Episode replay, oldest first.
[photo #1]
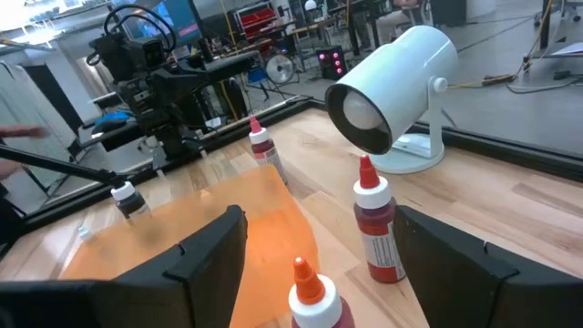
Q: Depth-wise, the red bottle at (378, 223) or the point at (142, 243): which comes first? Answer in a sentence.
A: Pretty sure it's the red bottle at (378, 223).
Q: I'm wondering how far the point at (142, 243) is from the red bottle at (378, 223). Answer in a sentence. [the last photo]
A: That's roughly 12.6 inches.
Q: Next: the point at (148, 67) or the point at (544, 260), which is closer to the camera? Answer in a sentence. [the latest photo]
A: The point at (544, 260) is in front.
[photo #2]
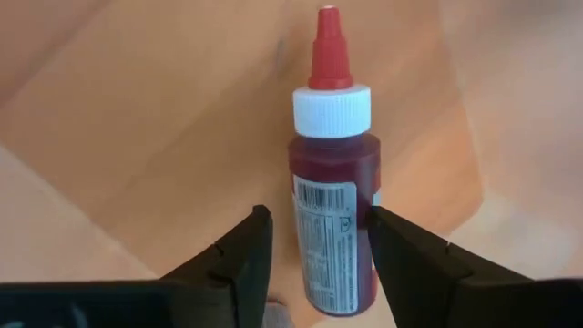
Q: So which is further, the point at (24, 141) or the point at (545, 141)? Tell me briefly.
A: Farther: the point at (545, 141)
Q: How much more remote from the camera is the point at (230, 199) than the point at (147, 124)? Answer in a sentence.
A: My estimate is 0.8 inches.
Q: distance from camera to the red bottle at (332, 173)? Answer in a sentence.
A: Its depth is about 3.8 inches.
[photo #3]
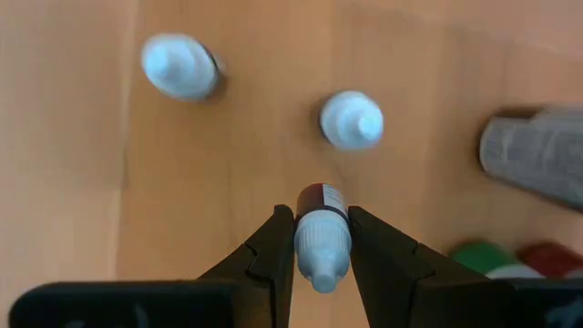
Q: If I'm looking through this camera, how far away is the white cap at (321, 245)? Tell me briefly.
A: Roughly 3.4 inches.
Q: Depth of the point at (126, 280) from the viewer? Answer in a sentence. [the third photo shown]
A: That's 5.3 inches.
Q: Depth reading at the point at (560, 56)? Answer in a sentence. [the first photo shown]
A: Its depth is about 99.6 inches.
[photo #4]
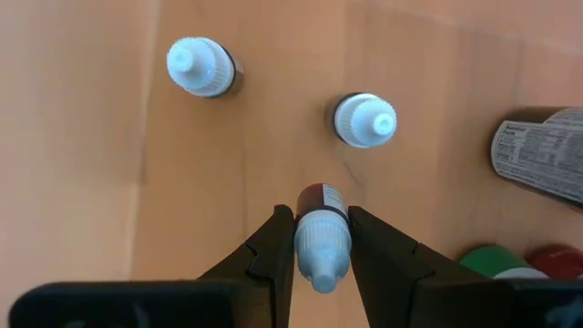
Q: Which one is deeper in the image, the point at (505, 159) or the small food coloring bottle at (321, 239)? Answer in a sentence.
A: The point at (505, 159) is the farther one.
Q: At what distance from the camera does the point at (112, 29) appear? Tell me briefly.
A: About 4.5 inches.
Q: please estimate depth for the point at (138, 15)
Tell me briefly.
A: Depth: 4.5 inches.
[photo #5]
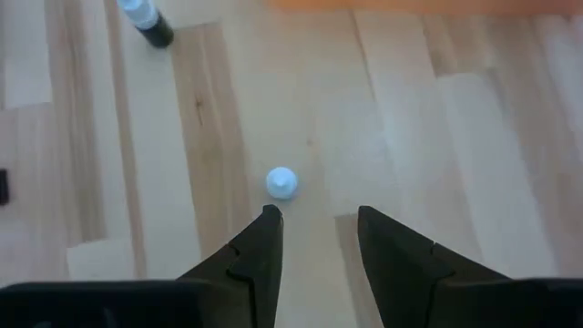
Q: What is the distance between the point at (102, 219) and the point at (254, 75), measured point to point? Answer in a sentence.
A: It comes to 5.5 inches.
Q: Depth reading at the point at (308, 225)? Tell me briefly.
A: Roughly 7.6 inches from the viewpoint.
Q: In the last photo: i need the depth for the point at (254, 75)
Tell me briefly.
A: 8.0 inches.
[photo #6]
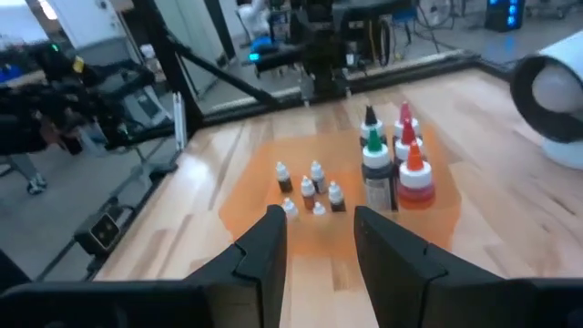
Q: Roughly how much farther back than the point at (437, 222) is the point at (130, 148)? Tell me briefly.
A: 24.2 inches farther.
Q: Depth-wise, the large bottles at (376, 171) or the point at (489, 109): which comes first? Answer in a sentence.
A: The large bottles at (376, 171) are nearer the lens.
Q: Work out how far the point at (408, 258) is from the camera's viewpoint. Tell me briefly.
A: 2.6 inches or so.
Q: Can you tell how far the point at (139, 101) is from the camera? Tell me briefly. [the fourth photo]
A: Roughly 4.8 inches.
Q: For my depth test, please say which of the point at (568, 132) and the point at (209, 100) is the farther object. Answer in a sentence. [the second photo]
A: The more distant is the point at (568, 132).
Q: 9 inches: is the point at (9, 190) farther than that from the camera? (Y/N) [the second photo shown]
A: N
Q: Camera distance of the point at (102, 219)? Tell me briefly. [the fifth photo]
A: 7.6 inches, roughly.
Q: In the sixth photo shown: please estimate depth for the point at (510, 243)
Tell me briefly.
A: Approximately 11.4 inches.
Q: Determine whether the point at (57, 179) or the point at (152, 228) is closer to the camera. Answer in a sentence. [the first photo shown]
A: The point at (152, 228) is nearer the lens.
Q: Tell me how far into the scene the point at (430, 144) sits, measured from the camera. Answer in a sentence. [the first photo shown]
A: Its depth is about 15.2 inches.
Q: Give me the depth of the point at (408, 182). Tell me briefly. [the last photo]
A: Depth: 10.7 inches.
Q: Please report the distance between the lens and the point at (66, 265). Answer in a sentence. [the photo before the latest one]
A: I'd estimate 7.4 inches.
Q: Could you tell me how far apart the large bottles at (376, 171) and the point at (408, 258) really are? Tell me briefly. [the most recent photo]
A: Straight line: 10.1 inches.
